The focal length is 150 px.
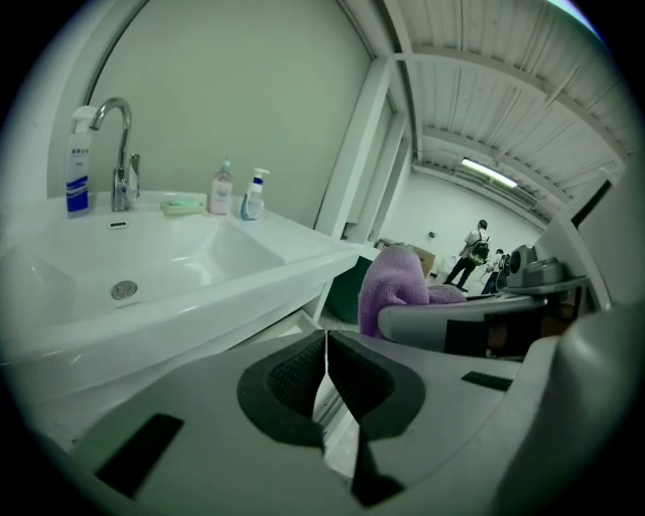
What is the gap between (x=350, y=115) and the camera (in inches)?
41.30

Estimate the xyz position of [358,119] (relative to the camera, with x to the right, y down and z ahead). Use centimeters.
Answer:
(29.6, -120.0, 105.7)

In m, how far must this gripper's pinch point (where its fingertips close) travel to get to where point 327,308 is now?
1.276

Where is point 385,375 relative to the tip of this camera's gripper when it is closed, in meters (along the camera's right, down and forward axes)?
(0.017, -0.005, -0.060)

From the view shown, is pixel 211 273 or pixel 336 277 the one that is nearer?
pixel 211 273

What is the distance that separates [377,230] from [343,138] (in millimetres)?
1948

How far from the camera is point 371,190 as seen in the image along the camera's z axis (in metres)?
2.030

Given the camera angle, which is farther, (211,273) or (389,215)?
(389,215)

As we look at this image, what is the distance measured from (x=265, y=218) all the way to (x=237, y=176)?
37.1cm

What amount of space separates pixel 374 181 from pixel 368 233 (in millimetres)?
751

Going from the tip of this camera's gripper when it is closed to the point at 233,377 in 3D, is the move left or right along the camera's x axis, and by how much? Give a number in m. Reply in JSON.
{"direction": "left", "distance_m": 0.042}

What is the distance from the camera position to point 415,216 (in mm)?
3456

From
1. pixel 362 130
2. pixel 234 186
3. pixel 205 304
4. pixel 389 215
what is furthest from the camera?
pixel 389 215

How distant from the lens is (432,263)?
231.7cm

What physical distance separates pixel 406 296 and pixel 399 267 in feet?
0.097

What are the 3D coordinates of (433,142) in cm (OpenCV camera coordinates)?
(211.7, -219.6, 216.0)

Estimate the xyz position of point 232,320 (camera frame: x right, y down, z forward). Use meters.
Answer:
(-0.092, 0.065, 0.132)

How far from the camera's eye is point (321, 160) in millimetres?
1081

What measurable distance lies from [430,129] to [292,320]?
351.3 cm

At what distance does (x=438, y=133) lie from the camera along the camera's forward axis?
188.1 cm

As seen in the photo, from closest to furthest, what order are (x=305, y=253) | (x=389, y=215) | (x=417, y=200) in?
(x=305, y=253), (x=389, y=215), (x=417, y=200)

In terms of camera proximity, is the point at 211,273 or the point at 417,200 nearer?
the point at 211,273

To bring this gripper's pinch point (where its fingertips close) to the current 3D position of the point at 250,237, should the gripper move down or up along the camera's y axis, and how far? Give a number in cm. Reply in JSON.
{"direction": "up", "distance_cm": 9.7}

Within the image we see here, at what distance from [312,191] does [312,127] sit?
0.483m

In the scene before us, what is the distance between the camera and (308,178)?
1075 mm

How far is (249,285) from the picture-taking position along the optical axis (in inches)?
5.67

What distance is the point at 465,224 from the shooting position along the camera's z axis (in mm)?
2920
